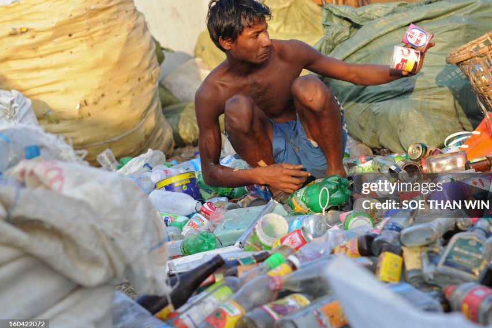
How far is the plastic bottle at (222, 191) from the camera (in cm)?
341.0
